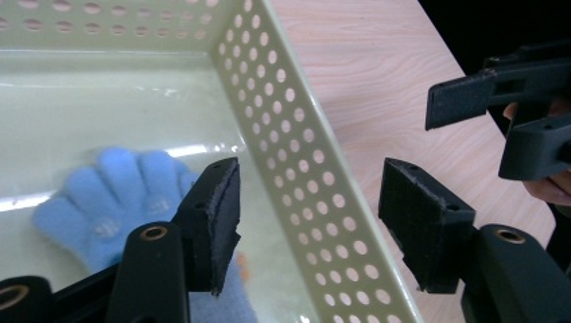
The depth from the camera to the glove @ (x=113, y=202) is 16.2 centimeters.
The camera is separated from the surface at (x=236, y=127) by 24.4 centimeters.
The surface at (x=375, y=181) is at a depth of 31.1 centimeters.
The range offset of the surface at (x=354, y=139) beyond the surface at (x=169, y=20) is 10.9 centimeters.
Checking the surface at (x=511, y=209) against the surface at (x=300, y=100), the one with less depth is the surface at (x=300, y=100).
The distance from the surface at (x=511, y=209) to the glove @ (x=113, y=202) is 52.8 centimeters.
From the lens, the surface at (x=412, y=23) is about 52.9 centimeters away.
